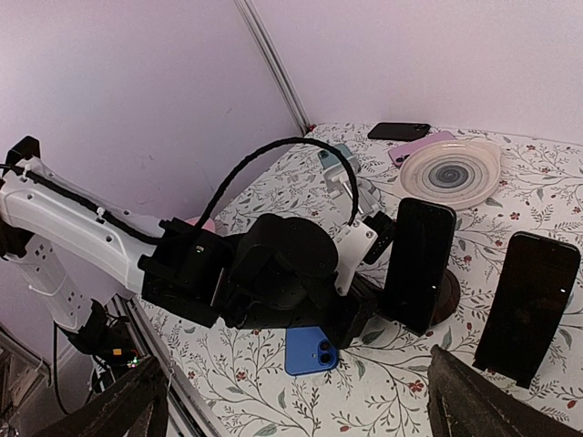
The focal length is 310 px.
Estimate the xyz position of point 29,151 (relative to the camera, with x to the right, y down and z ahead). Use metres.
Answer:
(-0.274, -0.068, 0.237)

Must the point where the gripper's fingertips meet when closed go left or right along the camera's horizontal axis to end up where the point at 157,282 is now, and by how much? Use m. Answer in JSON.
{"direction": "left", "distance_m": 0.116}

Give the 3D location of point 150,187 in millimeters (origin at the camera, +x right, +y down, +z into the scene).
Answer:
(-346, -72, 702)

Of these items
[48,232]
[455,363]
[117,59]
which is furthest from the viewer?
[117,59]

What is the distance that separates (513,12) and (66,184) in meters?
0.676

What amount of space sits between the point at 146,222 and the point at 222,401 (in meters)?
0.270

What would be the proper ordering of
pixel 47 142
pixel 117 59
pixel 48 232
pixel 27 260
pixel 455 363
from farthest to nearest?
pixel 117 59 > pixel 47 142 > pixel 27 260 > pixel 48 232 > pixel 455 363

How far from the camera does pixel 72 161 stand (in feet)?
1.838

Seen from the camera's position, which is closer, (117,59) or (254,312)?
(254,312)

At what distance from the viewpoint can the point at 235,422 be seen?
1.097 ft

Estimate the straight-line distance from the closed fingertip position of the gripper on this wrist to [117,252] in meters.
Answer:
0.206

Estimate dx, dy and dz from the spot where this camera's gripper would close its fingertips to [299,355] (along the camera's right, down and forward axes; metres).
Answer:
(0.007, 0.128, 0.281)

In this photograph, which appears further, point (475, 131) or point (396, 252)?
point (475, 131)

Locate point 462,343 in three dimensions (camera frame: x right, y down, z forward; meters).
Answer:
(0.193, 0.145, 0.297)

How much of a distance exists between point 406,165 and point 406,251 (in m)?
0.275

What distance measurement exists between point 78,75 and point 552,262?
32.92 inches

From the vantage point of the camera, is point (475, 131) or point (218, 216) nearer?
point (475, 131)

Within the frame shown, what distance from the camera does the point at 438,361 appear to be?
0.285 feet

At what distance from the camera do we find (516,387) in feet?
0.747

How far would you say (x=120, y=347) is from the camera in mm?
479

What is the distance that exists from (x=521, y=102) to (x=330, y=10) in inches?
18.09

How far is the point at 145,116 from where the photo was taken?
651 mm

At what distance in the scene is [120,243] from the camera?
0.776ft

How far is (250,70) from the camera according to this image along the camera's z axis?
80.3 centimetres

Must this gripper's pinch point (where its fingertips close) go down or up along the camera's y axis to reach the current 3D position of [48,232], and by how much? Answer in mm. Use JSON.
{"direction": "up", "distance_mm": 37}

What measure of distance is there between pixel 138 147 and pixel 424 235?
0.638 metres

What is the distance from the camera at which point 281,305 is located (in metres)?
0.250
